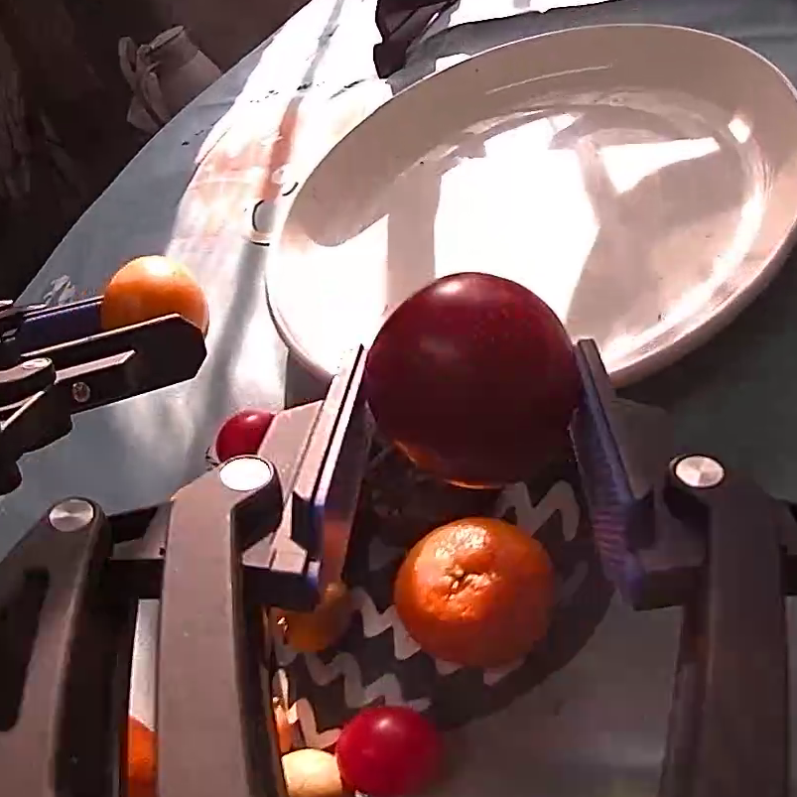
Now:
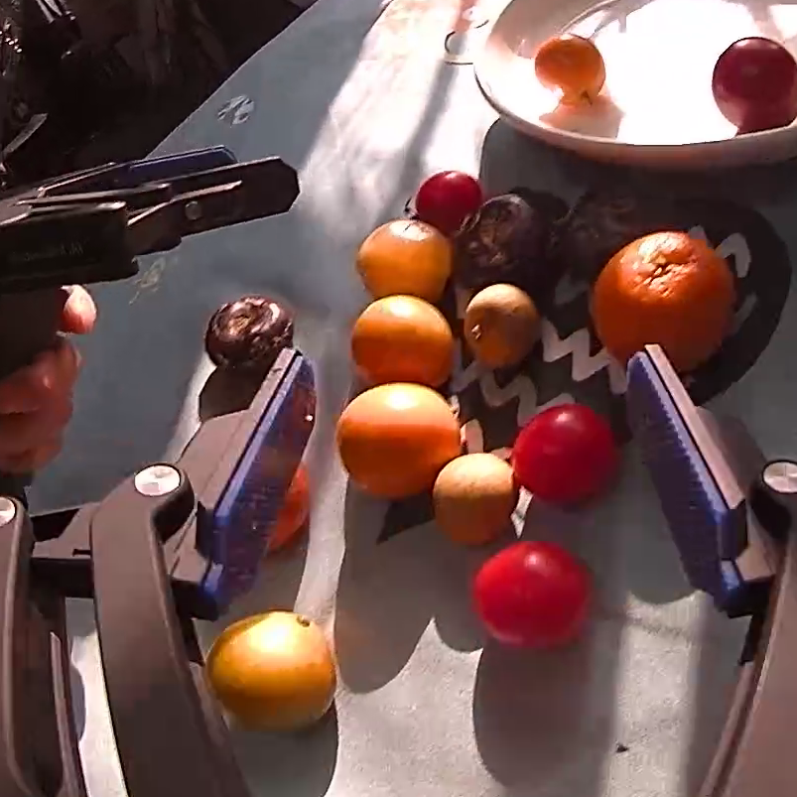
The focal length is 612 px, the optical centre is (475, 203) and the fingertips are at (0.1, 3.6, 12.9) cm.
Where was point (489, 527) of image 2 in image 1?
out of view
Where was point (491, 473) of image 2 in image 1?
[320, 773]
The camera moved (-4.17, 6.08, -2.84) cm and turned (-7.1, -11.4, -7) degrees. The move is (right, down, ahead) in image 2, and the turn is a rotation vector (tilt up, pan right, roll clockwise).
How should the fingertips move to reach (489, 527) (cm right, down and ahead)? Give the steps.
Same point in image 1: out of view, so can't triangulate
Estimated depth ~ 15.8 cm
Right of the camera ~ 0.4 cm
Down from the camera ~ 9.3 cm
From the fingertips = (right, down, depth) - fingertips = (0.4, 9.3, 15.8) - (0.1, 3.6, 12.9) = (0.3, 5.7, 2.9) cm
Between the fingers? no
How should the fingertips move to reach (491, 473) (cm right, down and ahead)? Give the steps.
Same point in image 1: (320, 773)
Lens distortion: too large to triangulate
Estimated depth ~ 16.2 cm
Right of the camera ~ 0.5 cm
Down from the camera ~ 7.7 cm
From the fingertips = (right, down, depth) - fingertips = (0.5, 7.7, 16.2) - (0.1, 3.6, 12.9) = (0.4, 4.1, 3.3) cm
Between the fingers? no
